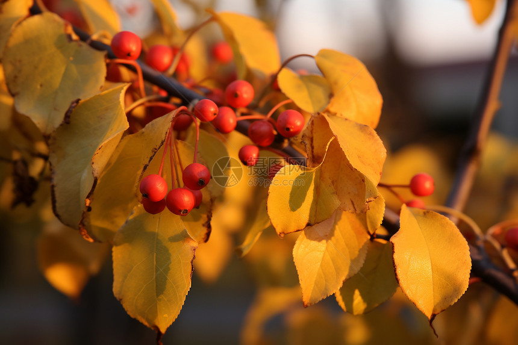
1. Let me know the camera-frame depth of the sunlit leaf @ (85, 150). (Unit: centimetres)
It's 18.3 cm away.
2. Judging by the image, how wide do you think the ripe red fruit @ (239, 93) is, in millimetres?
The ripe red fruit @ (239, 93): about 10 mm.
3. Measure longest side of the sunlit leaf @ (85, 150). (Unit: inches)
About 1.9 in.
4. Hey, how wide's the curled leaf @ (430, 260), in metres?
Something like 0.024 m.
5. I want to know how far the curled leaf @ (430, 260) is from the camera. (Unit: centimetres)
Maybe 17.9 cm.
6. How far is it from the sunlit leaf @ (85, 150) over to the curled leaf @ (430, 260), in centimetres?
Around 12.0 cm, point to point.
